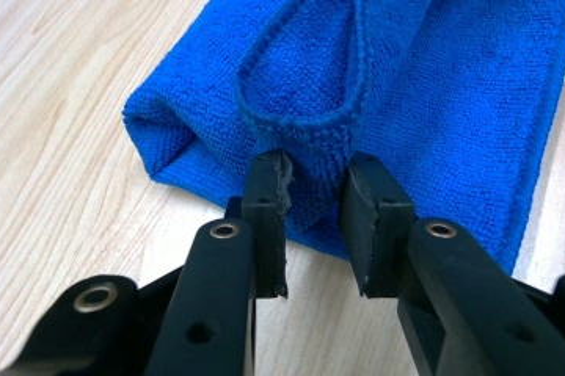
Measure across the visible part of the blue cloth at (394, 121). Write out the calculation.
Actual span: about 15.4 cm
Opposite edges: (130, 97), (546, 136)
Span in pixels = sqrt((546 - 130)^2 + (136 - 97)^2) = 418 px
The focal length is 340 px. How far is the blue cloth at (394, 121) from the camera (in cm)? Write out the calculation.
Distance from the camera = focal length * actual span / span in pixels = 340 * 15.4 / 418 = 12.5 cm
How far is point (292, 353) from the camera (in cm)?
11.5
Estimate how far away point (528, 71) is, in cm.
13.4
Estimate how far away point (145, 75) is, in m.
0.183
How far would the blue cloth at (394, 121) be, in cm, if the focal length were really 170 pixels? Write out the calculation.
Distance from the camera = focal length * actual span / span in pixels = 170 * 15.4 / 418 = 6.3 cm
